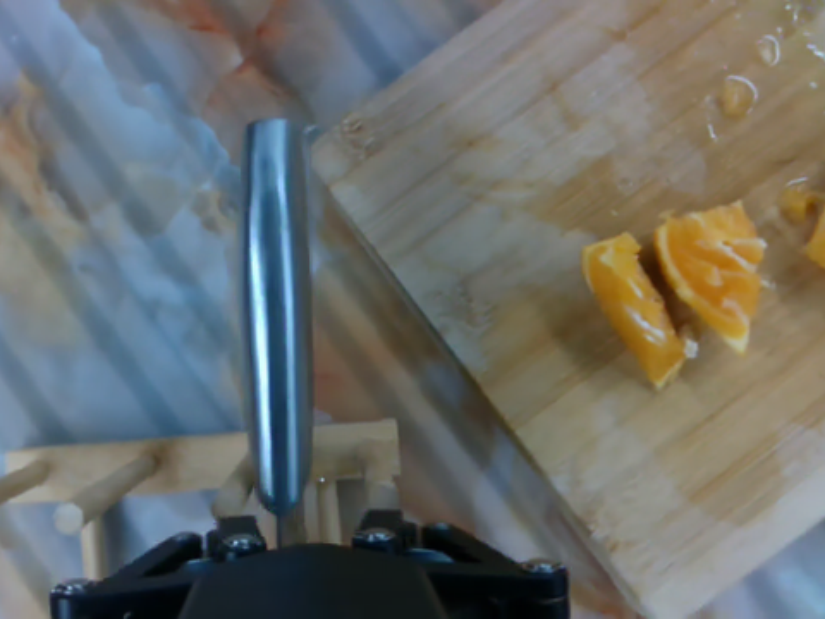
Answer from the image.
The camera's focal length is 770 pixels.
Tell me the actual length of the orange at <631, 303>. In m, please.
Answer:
0.06 m
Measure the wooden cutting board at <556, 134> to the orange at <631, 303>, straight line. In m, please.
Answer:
0.07 m
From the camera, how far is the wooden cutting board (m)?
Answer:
0.30 m
